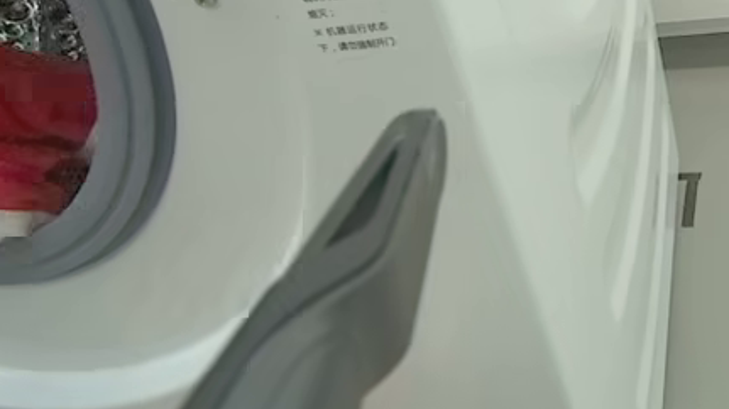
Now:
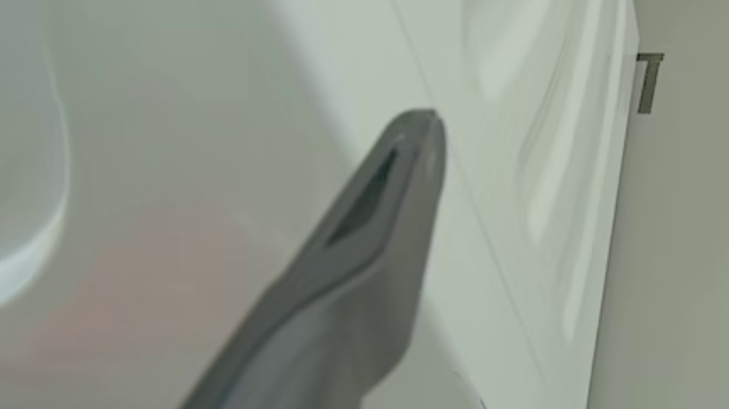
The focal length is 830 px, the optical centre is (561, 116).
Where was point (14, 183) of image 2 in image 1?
[227, 274]
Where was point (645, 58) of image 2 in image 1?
[685, 177]
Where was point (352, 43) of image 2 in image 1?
[516, 156]
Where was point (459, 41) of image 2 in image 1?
[568, 157]
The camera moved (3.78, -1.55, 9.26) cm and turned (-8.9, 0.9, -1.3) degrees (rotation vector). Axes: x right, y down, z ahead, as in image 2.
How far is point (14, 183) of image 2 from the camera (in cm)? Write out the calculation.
Match in image 1: (227, 274)
Lens distortion: small
Corrected for the turn = (227, 274) rotated by (8.9, -0.9, 1.3) degrees = (215, 136)
Shift in x = 215 − 14 = 201 px
Pixels from centre = 215 − 561 = -346 px
Depth = (focal length × move right − pixels from centre × move ahead) ÷ shift = (830 × 3.78 − (-346) × 9.26) ÷ 201 = (3137.4 − (-3203.96)) ÷ 201 = 6341.36 ÷ 201 = 31.5 cm
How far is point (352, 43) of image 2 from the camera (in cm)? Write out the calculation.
Match in image 1: (516, 156)
Lens distortion: small
Corrected for the turn = (516, 156) rotated by (8.9, -0.9, 1.3) degrees = (503, 25)
Shift in x = 503 − 352 = 151 px
Pixels from centre = 503 − 561 = -58 px
Depth = (focal length × move right − pixels from centre × move ahead) ÷ shift = (830 × 3.78 − (-58) × 9.26) ÷ 151 = (3137.4 − (-537.08)) ÷ 151 = 3674.48 ÷ 151 = 24.3 cm
